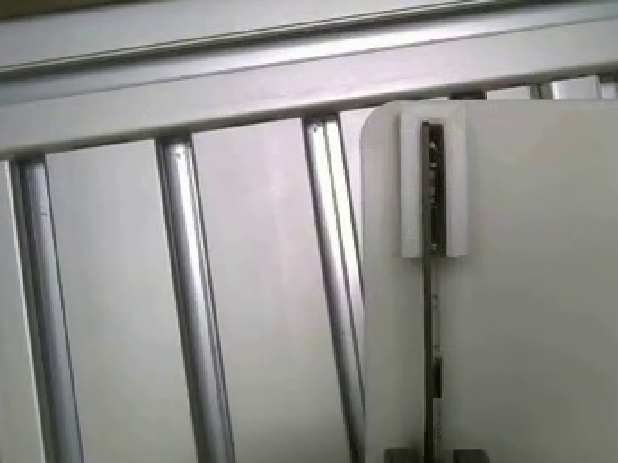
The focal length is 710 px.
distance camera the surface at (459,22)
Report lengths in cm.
18.9
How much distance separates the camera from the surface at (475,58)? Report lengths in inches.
7.3
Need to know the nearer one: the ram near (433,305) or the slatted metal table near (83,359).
ram
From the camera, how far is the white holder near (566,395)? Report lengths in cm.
17.3
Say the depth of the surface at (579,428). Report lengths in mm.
173
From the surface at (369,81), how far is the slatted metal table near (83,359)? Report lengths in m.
0.106
